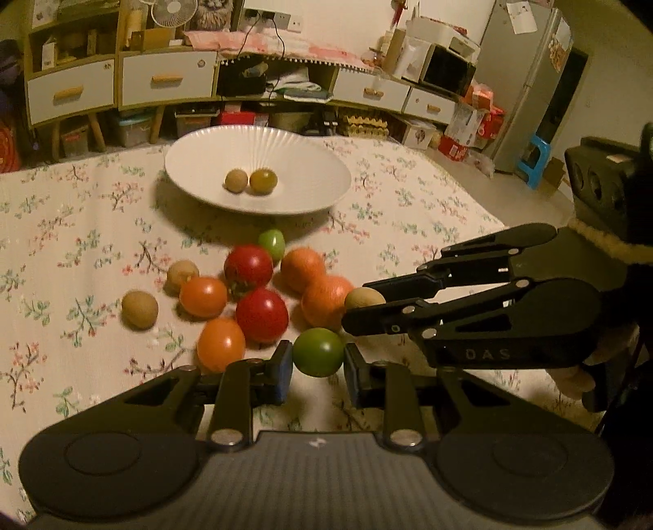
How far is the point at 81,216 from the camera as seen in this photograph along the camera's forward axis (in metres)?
0.242

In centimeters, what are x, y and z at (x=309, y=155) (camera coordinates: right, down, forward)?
(-1.0, -16.2, 37.6)

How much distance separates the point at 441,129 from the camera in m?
1.708

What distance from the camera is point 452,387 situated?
7.8cm

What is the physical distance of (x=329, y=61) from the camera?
3.537 ft

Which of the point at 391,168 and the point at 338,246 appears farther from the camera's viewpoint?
the point at 391,168

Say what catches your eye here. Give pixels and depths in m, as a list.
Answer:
- green tomato [318, 353]: 0.147 m
- white plate [310, 163]: 0.369 m

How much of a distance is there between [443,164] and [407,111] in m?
0.393

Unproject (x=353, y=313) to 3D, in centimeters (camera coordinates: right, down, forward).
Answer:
(2.1, 2.0, 17.7)

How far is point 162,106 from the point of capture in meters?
0.925

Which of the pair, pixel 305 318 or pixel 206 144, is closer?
pixel 305 318

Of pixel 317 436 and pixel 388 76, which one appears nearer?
pixel 317 436

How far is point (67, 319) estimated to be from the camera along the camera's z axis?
173 millimetres

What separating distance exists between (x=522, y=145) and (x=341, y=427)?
8.688 feet

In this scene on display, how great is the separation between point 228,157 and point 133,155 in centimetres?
14.3

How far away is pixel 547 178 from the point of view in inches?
104.25

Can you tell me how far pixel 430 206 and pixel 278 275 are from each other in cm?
27.0

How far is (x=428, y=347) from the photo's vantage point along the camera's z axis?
12.8 cm
